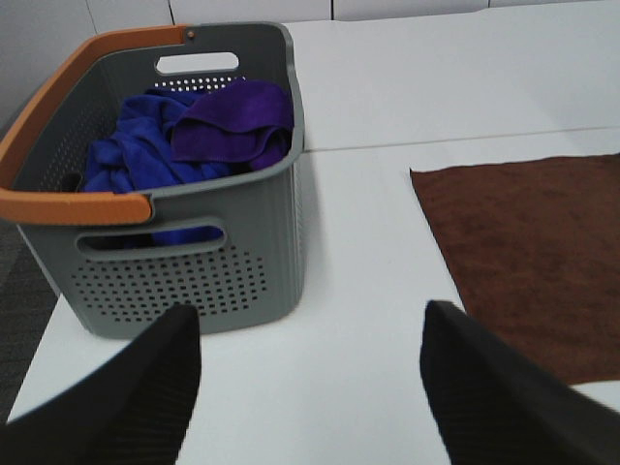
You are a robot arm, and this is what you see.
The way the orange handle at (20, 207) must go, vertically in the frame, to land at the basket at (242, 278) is down.
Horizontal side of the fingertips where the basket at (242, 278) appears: left
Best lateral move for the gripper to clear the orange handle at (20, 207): right.
